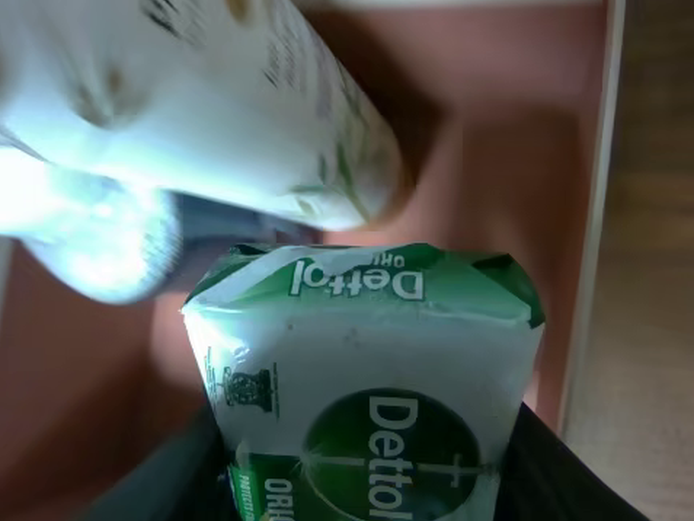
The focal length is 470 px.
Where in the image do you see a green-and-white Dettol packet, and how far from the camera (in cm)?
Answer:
(365, 392), 7.0 cm
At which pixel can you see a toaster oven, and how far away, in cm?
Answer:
Not in this picture
